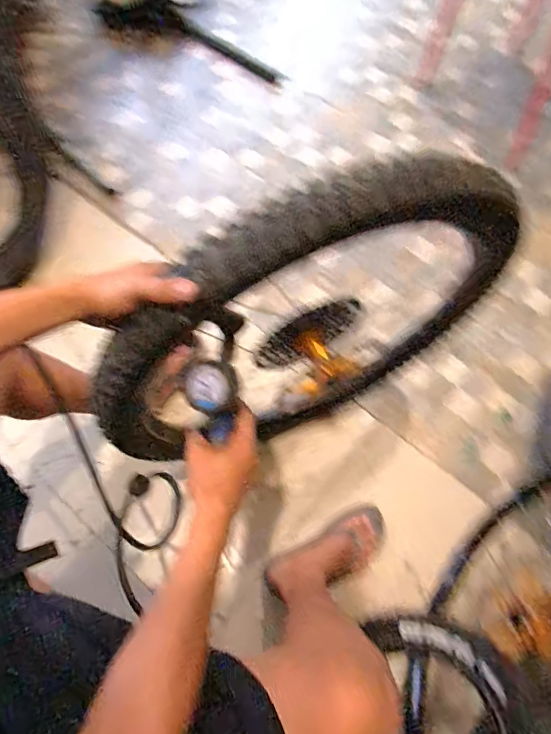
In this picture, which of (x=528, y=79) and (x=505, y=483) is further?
(x=528, y=79)

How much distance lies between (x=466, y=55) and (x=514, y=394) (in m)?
1.231

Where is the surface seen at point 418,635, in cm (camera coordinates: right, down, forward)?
(21.6, 40.4, 66.5)

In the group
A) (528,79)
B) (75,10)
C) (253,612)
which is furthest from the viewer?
(75,10)

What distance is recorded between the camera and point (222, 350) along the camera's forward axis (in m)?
0.546

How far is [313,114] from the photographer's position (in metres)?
1.472

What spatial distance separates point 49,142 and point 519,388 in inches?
60.38

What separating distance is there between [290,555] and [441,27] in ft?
5.876

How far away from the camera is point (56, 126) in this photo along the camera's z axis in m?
1.479

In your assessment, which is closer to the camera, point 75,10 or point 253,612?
point 253,612

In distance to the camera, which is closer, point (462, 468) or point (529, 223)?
point (462, 468)

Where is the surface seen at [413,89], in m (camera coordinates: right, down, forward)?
(0.472, -0.943, 1.517)

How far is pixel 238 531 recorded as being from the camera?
94.8 cm

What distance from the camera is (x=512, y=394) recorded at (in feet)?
3.619

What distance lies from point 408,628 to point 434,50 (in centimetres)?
183.2

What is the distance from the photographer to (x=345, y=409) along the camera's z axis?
1.048 meters

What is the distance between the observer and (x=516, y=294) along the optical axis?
1228mm

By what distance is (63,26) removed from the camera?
66.24 inches

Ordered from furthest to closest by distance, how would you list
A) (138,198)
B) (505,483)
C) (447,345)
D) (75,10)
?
(75,10)
(138,198)
(447,345)
(505,483)

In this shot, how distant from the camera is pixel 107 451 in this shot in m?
0.994

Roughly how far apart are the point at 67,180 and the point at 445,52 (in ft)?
4.451

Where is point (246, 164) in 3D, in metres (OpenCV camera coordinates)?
(-0.087, -0.613, 1.353)

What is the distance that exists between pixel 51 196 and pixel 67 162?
0.114 metres
